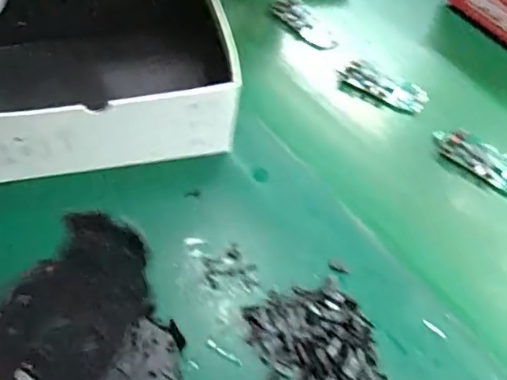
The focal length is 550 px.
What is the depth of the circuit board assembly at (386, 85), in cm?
60.1
